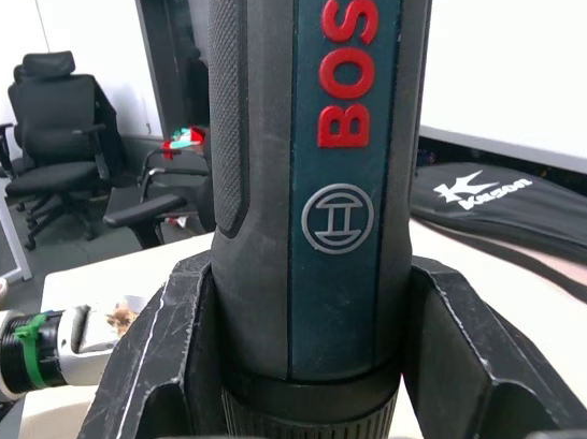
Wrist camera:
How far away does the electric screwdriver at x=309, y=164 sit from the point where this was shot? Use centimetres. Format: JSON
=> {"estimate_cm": 6.2}
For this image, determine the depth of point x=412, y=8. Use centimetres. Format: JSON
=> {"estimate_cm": 6.1}
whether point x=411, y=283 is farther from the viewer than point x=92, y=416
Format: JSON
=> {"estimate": true}
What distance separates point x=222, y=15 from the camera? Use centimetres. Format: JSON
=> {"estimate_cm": 6.2}
